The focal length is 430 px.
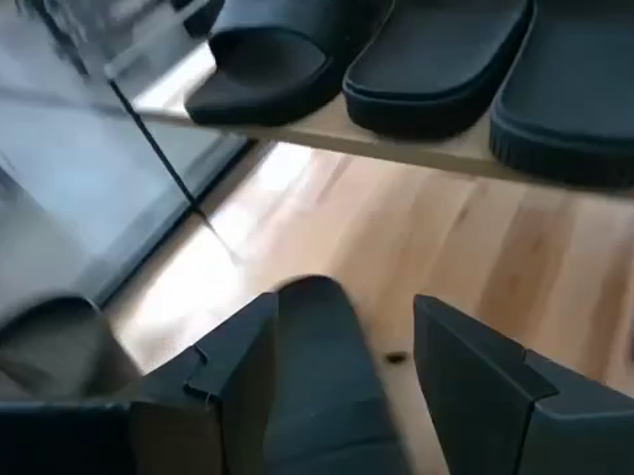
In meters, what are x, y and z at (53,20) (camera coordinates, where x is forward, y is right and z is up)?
(3.022, -1.887, 1.555)

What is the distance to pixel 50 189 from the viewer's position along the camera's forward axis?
2.43 metres

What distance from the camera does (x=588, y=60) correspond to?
0.20 m

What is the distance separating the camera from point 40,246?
2084mm

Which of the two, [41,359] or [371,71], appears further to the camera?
[41,359]

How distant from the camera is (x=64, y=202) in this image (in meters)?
2.29

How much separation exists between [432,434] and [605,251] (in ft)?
0.63

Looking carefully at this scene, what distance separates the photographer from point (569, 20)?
22.2cm

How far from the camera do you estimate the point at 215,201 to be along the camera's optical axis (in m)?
0.51

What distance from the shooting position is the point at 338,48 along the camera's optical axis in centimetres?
26.9

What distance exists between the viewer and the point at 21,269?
2005 mm

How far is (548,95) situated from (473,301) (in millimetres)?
183

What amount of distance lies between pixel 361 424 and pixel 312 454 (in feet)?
0.10

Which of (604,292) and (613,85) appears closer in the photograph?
(613,85)

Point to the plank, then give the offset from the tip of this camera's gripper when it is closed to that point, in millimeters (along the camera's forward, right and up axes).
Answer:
(443,148), offset (119, 58, 67)

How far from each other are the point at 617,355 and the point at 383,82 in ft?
0.75

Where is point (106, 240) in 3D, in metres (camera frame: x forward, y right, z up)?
(1.957, -0.973, -0.015)

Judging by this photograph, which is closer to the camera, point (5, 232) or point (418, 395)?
point (418, 395)
